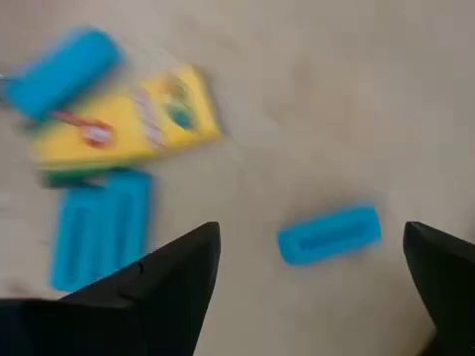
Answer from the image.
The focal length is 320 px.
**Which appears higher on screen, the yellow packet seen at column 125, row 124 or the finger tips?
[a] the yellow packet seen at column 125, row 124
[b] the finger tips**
[a] the yellow packet seen at column 125, row 124

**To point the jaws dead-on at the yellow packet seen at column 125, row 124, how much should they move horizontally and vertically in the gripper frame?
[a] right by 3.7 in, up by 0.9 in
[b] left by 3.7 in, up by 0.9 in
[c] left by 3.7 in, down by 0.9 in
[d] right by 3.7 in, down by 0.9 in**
[b] left by 3.7 in, up by 0.9 in

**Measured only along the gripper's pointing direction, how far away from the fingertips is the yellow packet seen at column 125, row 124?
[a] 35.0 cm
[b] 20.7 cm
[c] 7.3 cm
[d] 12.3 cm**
[c] 7.3 cm

